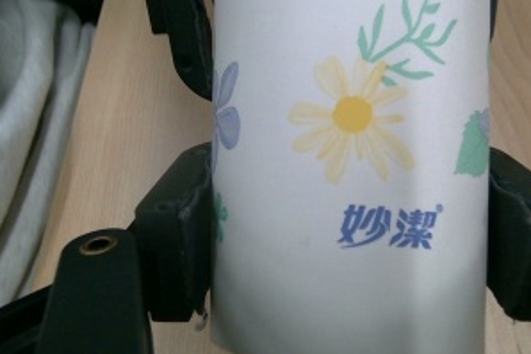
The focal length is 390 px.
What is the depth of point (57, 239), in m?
0.18
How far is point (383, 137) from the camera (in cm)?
6.5
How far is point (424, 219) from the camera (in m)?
0.07
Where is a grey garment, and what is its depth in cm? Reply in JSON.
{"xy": [9, 50], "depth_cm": 23.7}
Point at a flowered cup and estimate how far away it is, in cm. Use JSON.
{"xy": [351, 15], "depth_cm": 6.5}
